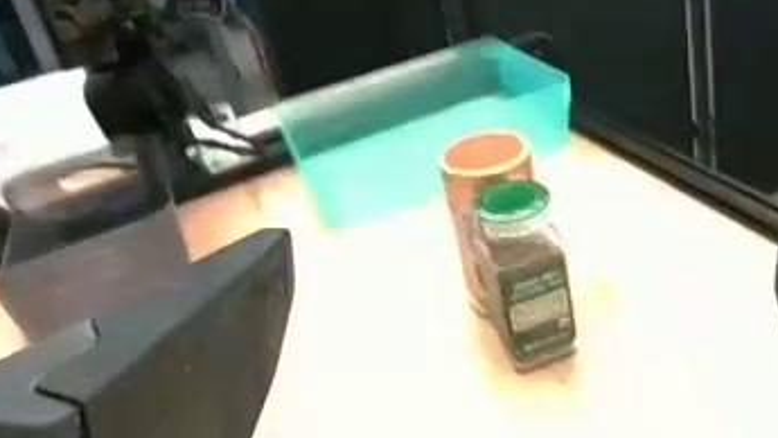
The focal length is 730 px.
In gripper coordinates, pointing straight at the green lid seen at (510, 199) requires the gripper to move down.
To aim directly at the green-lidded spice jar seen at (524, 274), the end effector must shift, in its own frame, down.
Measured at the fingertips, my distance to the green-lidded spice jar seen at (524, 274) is 30.5 centimetres.
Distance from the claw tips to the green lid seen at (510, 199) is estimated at 30.0 centimetres.
